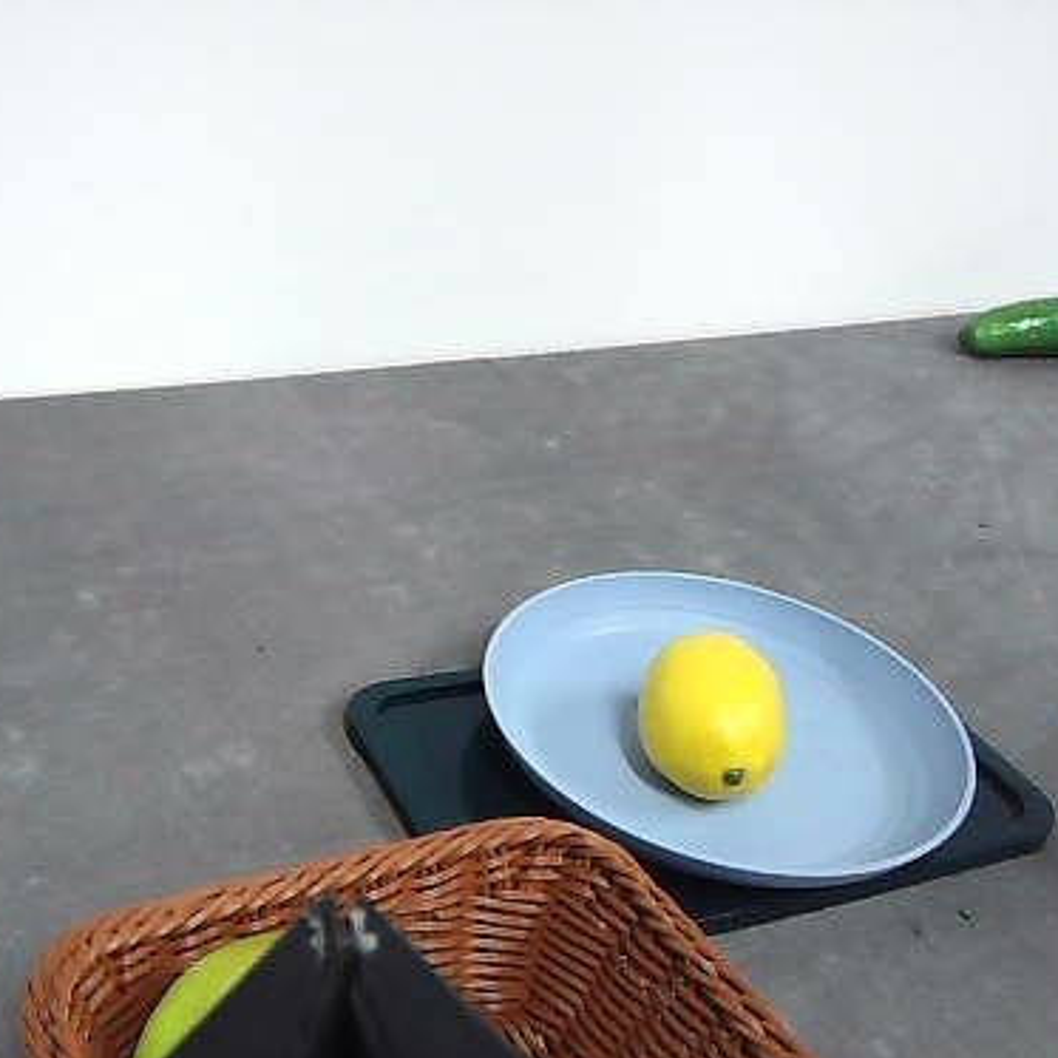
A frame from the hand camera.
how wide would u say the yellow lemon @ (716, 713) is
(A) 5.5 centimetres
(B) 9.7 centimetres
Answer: A
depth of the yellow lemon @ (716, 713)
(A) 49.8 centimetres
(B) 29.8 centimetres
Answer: A
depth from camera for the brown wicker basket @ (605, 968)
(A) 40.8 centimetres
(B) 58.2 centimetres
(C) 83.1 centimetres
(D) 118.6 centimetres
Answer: A
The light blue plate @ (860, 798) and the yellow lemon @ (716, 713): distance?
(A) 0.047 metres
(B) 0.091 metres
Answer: B
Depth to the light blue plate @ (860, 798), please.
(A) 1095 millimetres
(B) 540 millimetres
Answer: B
